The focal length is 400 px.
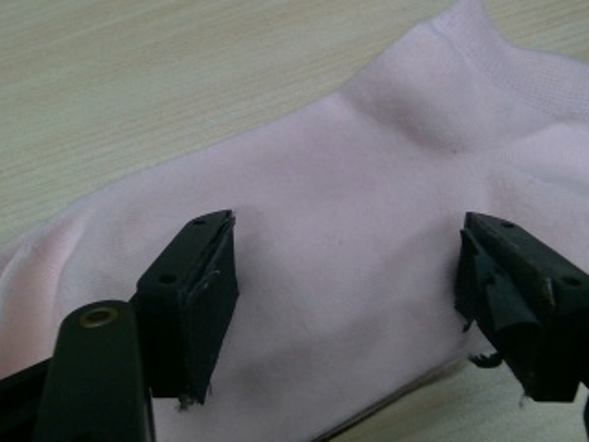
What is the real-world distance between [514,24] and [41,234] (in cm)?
16.2

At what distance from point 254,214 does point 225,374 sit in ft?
0.125

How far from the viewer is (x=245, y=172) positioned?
0.117 meters

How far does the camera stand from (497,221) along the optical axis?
0.281 feet

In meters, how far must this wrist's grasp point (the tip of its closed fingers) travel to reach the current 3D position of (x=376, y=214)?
0.017

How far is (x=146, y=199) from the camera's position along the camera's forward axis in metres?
0.116

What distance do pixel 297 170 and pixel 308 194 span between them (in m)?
0.014

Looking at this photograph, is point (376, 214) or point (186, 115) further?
point (186, 115)

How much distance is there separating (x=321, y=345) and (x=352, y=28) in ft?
0.336

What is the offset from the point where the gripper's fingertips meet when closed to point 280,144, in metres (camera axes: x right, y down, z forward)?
(-0.019, -0.030, 0.007)

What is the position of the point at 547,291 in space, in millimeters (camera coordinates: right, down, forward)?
(41, 11, 63)

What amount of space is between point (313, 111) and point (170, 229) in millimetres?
55

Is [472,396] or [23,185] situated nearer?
[472,396]

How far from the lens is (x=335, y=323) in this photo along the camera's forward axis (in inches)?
3.57

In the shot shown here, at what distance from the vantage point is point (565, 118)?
11.1 centimetres

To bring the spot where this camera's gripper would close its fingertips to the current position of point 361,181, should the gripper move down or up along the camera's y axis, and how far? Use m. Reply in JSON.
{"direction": "up", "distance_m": 0.018}

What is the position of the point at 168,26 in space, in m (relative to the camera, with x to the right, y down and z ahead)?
(-0.042, -0.065, 0.135)

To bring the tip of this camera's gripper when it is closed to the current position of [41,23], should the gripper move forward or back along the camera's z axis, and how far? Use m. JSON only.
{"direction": "forward", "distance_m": 0.024}

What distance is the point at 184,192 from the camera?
0.382 ft

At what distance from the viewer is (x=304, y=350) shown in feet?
0.295

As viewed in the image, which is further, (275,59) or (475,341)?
(275,59)

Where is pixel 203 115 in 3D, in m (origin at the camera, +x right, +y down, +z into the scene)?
(-0.028, -0.033, 0.125)

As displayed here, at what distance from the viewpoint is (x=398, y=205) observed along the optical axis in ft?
0.332

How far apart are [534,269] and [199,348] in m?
0.059

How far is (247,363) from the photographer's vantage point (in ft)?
0.296
